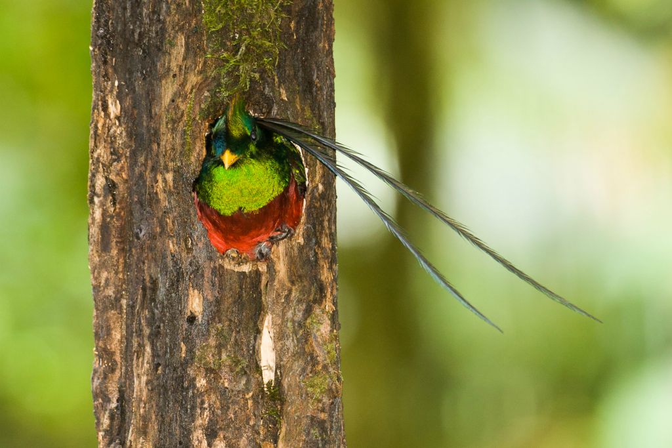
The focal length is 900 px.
Question: What's the z-distance of the bird at (277, 194) from the camera in centimeters?
Answer: Looking through the camera, the bird at (277, 194) is about 88.3 cm away.

Question: What's the z-distance of pixel (117, 271) from the camera in centimeters?
Answer: Looking through the camera, pixel (117, 271) is about 89.1 cm away.

Question: What's the z-distance of pixel (268, 138) from the camera in centimeters?
Answer: Looking through the camera, pixel (268, 138) is about 87.9 cm away.

Question: What's the z-distance of pixel (192, 82) from the camera in centimeters?
Answer: Looking through the camera, pixel (192, 82) is about 86.6 cm away.

Question: What's the z-distance of pixel (319, 382) from the camera in centimeters?
Answer: Looking through the camera, pixel (319, 382) is about 90.3 cm away.

Question: How much is the distance from pixel (268, 138) to the bird at (277, 194) in centimeters?
Answer: As the crow flies, pixel (268, 138) to the bird at (277, 194) is 5.5 cm.

Question: Estimate the true distance between pixel (319, 382) and pixel (117, 271). Answer in centimeters.
Answer: The actual distance between pixel (319, 382) and pixel (117, 271) is close to 23.0 cm.

